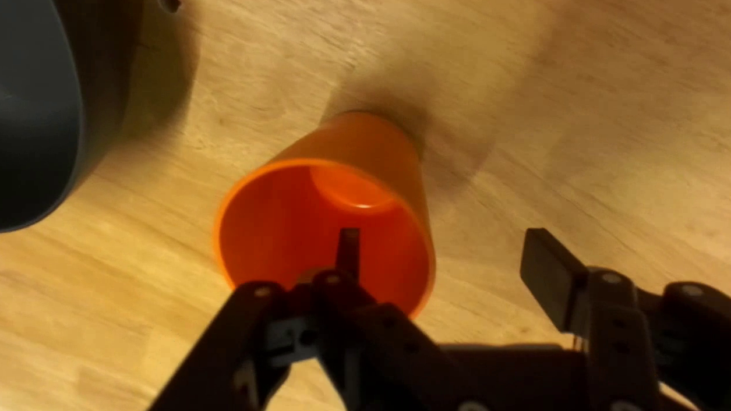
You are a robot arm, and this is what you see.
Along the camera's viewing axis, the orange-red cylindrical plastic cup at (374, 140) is 17.7 centimetres out.
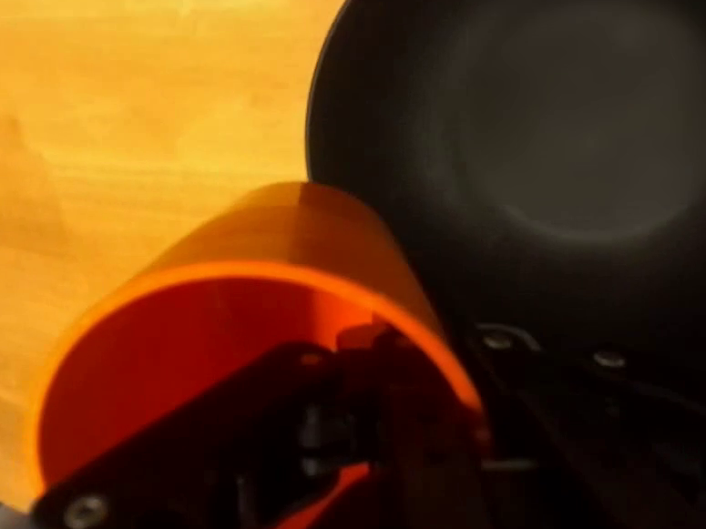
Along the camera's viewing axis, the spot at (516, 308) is 27.8 centimetres out.
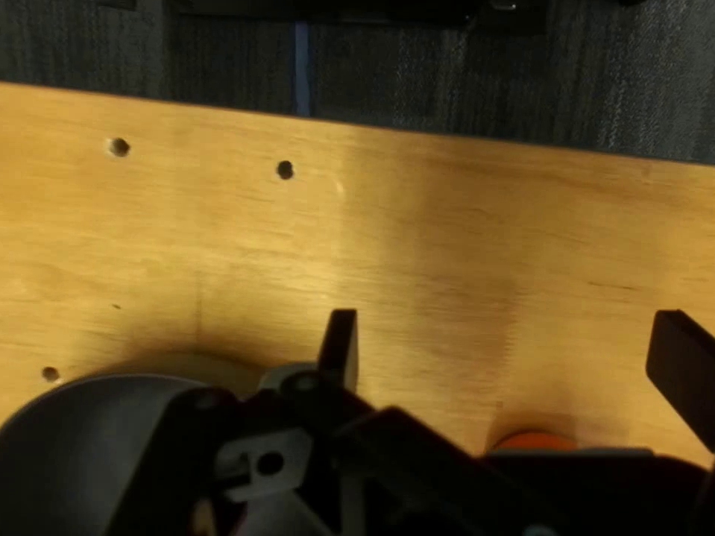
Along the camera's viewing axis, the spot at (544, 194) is 27.3 centimetres out.
